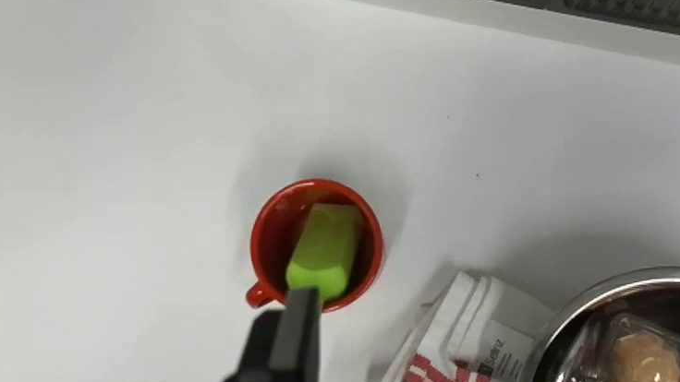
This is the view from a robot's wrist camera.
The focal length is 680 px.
pixel (467, 168) or pixel (255, 350) nearer camera: pixel (255, 350)
pixel (662, 348) or pixel (453, 347) nearer camera: pixel (662, 348)
pixel (629, 334) or pixel (170, 278) nearer camera: pixel (629, 334)
estimated depth of pixel (223, 304): 21.0 inches
